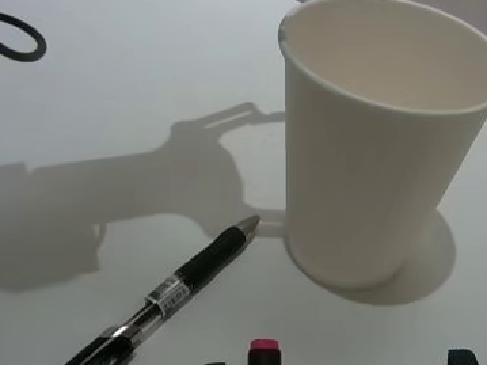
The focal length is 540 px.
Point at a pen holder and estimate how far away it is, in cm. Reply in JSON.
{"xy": [383, 148], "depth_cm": 18.0}
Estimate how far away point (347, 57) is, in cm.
23.8
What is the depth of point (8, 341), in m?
0.217
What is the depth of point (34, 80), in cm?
34.3
